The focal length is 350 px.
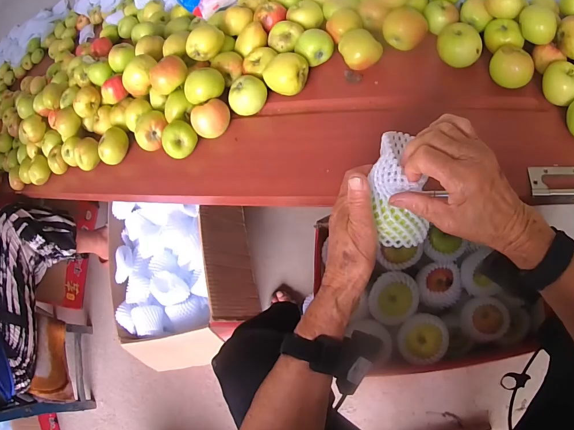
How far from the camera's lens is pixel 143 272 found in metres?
0.724

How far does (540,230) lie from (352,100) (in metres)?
0.344

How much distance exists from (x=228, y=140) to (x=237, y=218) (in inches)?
11.32

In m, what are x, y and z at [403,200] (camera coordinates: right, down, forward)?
(0.099, -0.012, 0.289)

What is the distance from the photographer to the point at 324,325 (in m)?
0.320

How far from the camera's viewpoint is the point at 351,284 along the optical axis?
32.1 centimetres

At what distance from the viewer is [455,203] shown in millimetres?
261

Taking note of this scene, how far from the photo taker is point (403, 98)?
48.2 cm

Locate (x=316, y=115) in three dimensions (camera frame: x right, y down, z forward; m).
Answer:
(0.041, -0.147, 0.510)

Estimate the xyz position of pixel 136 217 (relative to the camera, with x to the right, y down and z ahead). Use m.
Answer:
(-0.367, 0.014, 0.794)

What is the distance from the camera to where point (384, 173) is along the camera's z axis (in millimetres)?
302

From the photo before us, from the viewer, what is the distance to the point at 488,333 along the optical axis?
49.0cm

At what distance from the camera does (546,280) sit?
0.249m

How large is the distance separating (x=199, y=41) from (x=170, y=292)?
1.534 ft

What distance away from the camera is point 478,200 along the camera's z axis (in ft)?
0.806
